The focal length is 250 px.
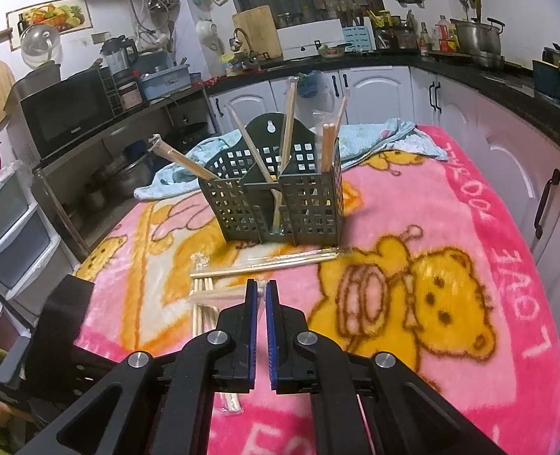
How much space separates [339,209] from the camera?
30.7cm

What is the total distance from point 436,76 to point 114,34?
5.963 feet

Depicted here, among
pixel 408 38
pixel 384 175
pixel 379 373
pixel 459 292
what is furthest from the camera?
pixel 408 38

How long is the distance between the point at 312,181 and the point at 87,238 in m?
1.012

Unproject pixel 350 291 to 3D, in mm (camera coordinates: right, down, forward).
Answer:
(79, 70, 265)

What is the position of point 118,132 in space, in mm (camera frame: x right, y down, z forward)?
(-968, -580, 1220)

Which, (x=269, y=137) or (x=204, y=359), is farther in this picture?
(x=269, y=137)

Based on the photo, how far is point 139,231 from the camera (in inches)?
18.79

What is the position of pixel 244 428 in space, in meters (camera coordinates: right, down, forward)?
(-0.027, 0.175, 0.167)

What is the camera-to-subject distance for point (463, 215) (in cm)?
29.8

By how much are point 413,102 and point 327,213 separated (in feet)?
4.283

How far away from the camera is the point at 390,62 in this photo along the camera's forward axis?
1.063 metres

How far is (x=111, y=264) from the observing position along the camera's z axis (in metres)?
0.404

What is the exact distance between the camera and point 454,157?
0.432 m

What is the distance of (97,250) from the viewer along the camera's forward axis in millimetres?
456

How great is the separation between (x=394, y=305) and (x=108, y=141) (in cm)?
155.9

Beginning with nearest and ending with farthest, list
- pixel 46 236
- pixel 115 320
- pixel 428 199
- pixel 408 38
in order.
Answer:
1. pixel 115 320
2. pixel 428 199
3. pixel 46 236
4. pixel 408 38

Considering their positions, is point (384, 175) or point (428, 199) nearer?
point (428, 199)

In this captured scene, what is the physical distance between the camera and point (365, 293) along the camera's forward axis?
25.8cm

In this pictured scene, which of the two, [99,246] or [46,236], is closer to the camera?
[99,246]

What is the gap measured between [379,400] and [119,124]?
1.192 m

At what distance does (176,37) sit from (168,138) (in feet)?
2.935

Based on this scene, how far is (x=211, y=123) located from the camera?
1.565 meters
